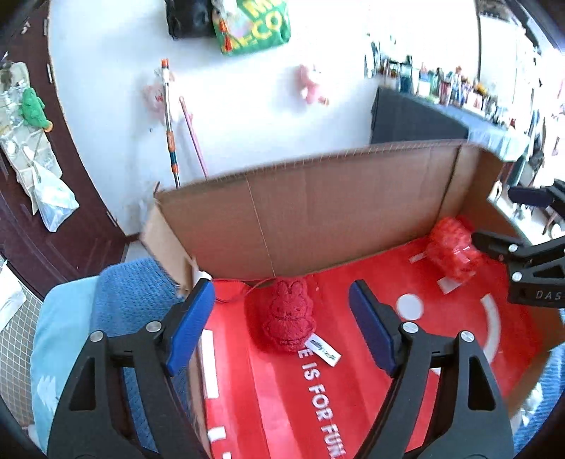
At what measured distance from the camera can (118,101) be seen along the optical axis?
759mm

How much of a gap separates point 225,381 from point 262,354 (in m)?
0.045

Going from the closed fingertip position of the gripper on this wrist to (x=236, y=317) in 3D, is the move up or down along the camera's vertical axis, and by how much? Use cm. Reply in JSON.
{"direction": "down", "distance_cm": 5.2}

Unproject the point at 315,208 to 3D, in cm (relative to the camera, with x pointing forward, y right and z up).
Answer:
(19.7, 3.2, 1.5)

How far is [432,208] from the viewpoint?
0.228m

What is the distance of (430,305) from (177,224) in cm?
27.1

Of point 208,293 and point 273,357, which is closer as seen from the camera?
point 208,293

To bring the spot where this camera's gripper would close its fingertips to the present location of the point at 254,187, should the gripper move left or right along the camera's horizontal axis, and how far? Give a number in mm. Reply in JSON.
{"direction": "left", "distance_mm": 20}

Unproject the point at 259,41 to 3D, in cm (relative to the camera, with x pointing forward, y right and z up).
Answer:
(68.4, -9.1, 78.5)

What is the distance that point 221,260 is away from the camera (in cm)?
21.4

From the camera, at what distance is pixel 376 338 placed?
0.244ft

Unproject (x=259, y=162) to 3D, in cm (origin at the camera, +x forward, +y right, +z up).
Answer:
(124.2, -12.2, 36.6)

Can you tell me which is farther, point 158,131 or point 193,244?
point 158,131

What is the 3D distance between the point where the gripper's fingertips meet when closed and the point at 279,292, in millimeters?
74

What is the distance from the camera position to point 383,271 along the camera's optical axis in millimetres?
229

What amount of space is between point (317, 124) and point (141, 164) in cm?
105.0

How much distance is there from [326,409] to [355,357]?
57mm

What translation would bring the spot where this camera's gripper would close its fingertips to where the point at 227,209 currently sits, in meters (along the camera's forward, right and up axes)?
(0.047, -0.043, 0.048)

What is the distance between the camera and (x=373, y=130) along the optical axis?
1204 mm

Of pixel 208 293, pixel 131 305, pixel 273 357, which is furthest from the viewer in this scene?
pixel 131 305

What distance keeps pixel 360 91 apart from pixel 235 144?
798mm

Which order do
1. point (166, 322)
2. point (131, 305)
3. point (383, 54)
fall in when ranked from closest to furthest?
point (166, 322)
point (131, 305)
point (383, 54)

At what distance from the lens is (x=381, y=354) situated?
6.7 centimetres

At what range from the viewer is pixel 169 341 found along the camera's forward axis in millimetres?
64

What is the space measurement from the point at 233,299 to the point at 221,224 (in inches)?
2.99

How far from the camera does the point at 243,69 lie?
853 mm

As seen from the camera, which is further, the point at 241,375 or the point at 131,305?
the point at 131,305
